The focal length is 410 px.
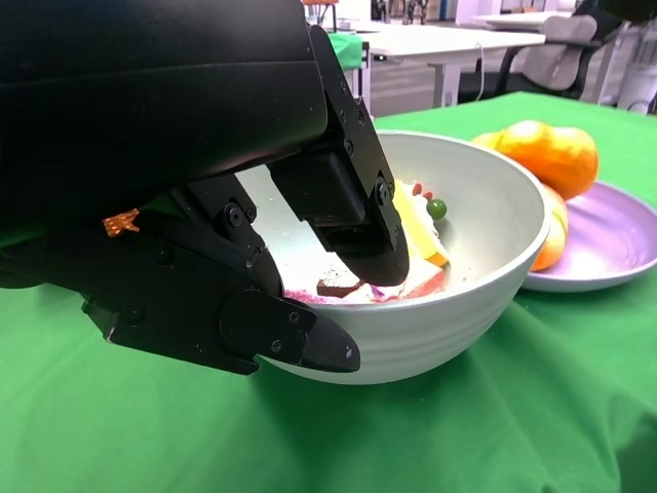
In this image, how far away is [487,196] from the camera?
0.295m

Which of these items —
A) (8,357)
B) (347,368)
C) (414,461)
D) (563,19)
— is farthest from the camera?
(563,19)

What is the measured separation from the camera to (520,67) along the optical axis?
1860 millimetres

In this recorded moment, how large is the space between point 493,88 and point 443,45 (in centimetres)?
64.3

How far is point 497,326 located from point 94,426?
0.797ft

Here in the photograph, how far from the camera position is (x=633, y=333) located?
0.254 m

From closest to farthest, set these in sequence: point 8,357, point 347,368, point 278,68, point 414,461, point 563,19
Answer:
1. point 278,68
2. point 347,368
3. point 414,461
4. point 8,357
5. point 563,19

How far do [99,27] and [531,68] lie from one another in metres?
2.101

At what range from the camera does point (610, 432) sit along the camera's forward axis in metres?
0.197

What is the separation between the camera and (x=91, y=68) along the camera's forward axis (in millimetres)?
60

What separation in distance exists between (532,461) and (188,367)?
194 mm

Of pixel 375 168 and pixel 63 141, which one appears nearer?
pixel 63 141

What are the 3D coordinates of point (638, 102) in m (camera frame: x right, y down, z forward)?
(1.679, -0.805, 2.212)

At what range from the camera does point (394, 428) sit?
20.5cm

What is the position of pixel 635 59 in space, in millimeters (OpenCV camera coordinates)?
(1636, -1024, 2171)

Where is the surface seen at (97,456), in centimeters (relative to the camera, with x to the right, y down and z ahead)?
(-12.0, 10.5, 20.0)

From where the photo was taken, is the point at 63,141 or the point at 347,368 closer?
the point at 63,141

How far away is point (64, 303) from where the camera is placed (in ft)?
0.994

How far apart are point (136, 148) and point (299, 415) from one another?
184 millimetres

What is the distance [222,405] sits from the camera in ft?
0.732

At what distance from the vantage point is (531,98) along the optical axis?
75.7cm

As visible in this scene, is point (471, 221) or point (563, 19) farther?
point (563, 19)
